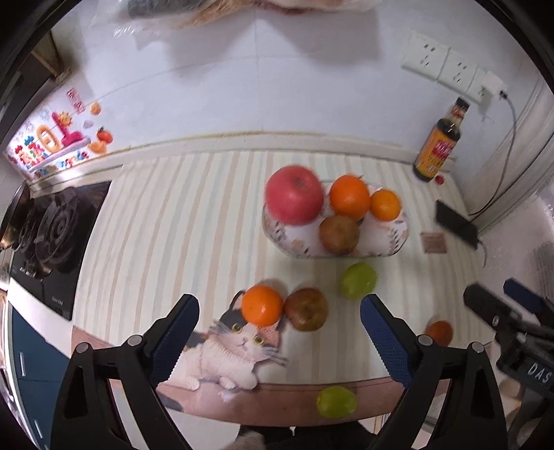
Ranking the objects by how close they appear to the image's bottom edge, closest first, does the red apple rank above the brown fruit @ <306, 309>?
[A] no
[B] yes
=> [A] no
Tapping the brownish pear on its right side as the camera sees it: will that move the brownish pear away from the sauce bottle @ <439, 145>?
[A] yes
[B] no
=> [A] yes
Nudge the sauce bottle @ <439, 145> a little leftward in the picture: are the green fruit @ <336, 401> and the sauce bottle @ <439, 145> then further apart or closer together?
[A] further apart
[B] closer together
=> [B] closer together
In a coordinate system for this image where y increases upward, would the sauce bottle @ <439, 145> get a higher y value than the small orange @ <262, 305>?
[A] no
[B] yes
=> [B] yes
